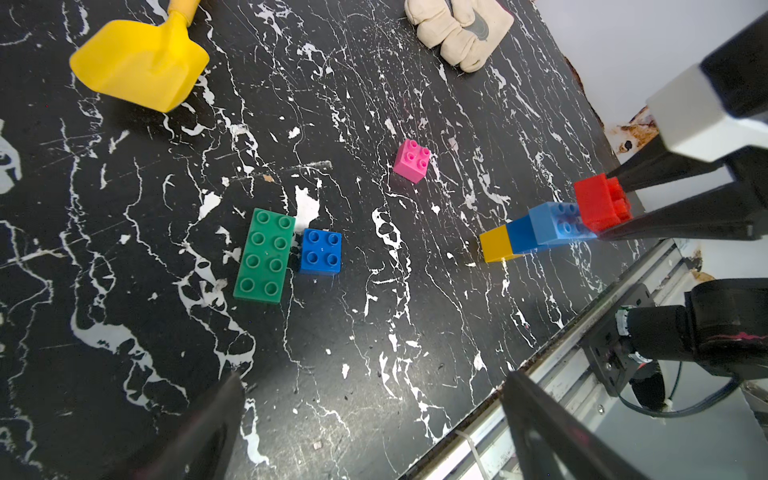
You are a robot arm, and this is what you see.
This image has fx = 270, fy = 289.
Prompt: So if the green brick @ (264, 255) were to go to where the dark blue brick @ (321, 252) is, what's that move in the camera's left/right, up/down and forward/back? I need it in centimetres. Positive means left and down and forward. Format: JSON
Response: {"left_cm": -3.8, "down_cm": -0.1, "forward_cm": 1.8}

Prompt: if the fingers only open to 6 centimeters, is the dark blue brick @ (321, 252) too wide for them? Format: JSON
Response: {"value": false}

